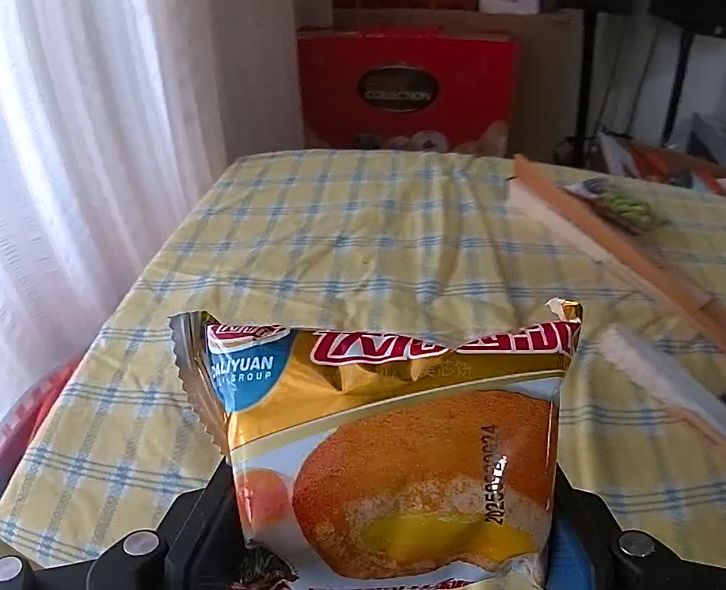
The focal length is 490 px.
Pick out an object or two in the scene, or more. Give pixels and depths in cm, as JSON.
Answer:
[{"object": "yellow checked table", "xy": [360, 232], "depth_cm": 34.3}, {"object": "green pea snack bag", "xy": [621, 204], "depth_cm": 30.1}, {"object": "gold cake packet", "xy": [392, 438], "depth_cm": 8.3}, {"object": "flat cardboard box", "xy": [661, 279], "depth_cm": 26.3}]

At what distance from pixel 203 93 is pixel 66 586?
431 mm

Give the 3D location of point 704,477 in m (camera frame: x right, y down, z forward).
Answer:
(0.161, 0.085, 0.178)

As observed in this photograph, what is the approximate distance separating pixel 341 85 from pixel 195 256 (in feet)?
1.444

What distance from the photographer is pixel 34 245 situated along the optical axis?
1.292 feet

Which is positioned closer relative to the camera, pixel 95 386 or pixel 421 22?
pixel 95 386

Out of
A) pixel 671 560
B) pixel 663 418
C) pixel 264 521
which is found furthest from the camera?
pixel 663 418

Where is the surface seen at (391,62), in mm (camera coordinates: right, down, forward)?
(37, -328, 634)

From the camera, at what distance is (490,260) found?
31.1 centimetres

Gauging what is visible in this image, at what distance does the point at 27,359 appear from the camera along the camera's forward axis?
42.8 cm

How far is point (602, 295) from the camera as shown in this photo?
0.280m

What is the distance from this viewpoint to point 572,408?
0.710 ft

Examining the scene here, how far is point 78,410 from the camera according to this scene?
0.777 feet

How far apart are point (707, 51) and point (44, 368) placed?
4.610 feet

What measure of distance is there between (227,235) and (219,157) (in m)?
0.145

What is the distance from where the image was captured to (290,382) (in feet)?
0.291

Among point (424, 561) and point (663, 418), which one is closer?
point (424, 561)

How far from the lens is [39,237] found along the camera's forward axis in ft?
1.296
